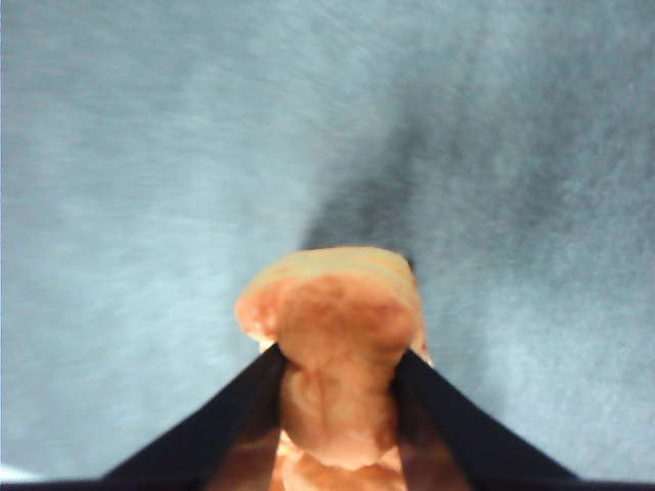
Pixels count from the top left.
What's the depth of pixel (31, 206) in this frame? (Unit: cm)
19.2 centimetres

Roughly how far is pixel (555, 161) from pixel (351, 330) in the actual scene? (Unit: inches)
3.1 inches

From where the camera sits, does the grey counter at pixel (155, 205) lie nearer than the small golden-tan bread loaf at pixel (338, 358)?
no

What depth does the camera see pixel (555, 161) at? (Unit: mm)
128 millimetres

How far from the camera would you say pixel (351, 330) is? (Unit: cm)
9.4 centimetres

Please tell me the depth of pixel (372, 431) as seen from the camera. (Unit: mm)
93 millimetres

